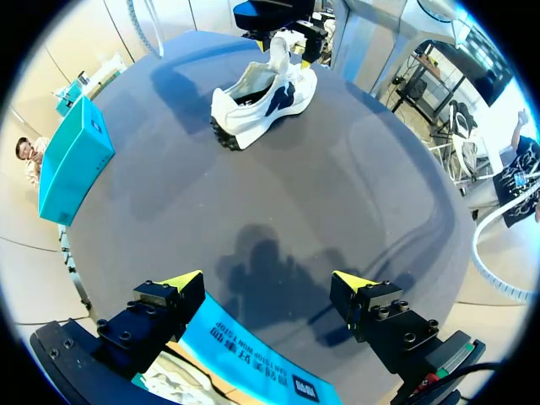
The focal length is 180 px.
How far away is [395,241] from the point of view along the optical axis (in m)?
0.289

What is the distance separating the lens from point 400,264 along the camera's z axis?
27.7cm

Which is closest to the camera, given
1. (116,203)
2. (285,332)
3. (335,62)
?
(285,332)

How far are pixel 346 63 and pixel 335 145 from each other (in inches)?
24.43

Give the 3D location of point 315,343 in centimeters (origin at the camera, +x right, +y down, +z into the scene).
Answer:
(8.5, 24.6, 24.2)

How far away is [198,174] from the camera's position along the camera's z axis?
321mm

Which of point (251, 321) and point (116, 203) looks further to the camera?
point (116, 203)

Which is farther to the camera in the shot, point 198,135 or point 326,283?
point 198,135

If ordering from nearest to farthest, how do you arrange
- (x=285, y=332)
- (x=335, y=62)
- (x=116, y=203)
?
(x=285, y=332) → (x=116, y=203) → (x=335, y=62)

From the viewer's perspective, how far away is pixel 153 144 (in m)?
0.343

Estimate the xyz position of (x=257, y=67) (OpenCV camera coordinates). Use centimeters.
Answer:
(-2.0, -26.2, 26.0)

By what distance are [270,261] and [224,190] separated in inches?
5.86

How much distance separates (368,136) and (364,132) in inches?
0.51

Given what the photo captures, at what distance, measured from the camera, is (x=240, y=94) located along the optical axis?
0.301 metres

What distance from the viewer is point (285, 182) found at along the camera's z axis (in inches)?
12.47

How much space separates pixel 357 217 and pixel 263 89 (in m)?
0.325

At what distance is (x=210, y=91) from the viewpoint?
38.5 cm

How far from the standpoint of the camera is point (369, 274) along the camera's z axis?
27.4cm

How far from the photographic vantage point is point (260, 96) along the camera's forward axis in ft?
1.061

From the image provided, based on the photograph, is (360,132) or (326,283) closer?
(326,283)

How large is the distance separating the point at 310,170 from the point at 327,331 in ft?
0.983

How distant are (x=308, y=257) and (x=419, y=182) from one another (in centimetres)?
34.4

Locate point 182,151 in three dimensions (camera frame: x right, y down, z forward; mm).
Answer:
(-182, -117, 335)
